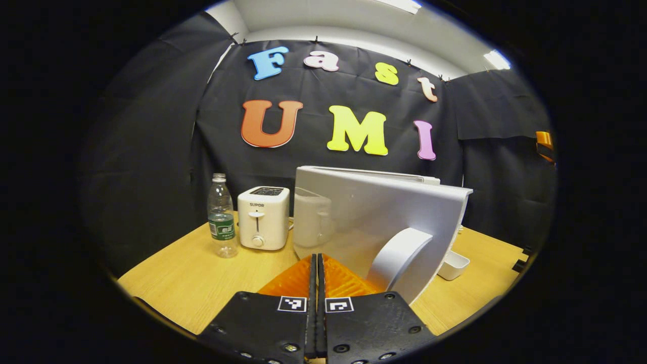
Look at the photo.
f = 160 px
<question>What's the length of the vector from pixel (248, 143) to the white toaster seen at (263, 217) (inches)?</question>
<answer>20.0 inches</answer>
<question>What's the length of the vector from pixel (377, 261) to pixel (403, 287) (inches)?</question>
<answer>1.9 inches</answer>
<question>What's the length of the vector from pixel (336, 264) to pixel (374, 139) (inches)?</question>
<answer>32.7 inches</answer>
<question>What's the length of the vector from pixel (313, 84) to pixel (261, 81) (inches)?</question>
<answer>11.7 inches</answer>
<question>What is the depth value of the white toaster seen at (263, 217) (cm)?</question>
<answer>35.0 centimetres</answer>
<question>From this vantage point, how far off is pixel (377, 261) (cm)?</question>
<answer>10.1 centimetres</answer>
